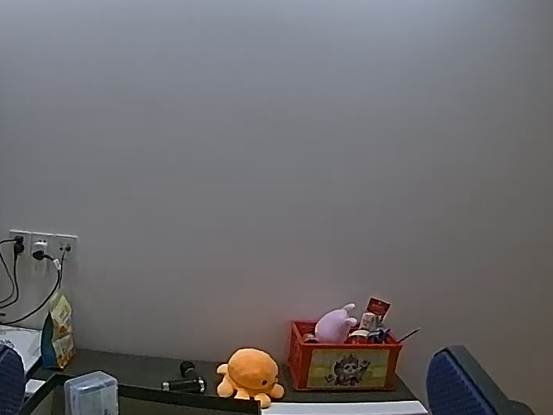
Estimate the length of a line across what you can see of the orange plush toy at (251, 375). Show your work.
True size ≈ 18.6 cm
Opposite edges: (218, 367), (279, 383)
Size in pixels = √((279 - 218)² + (383 - 367)²) = 63 px
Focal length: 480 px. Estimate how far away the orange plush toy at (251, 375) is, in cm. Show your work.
Distance from the camera = focal length · true size / size in pixels = 480 · 18.6 / 63 = 141.7 cm
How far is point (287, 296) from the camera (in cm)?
159.3
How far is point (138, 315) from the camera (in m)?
1.587
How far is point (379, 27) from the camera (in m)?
1.529
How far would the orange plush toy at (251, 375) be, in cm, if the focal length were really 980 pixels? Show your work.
Distance from the camera = focal length · true size / size in pixels = 980 · 18.6 / 63 = 289.3 cm
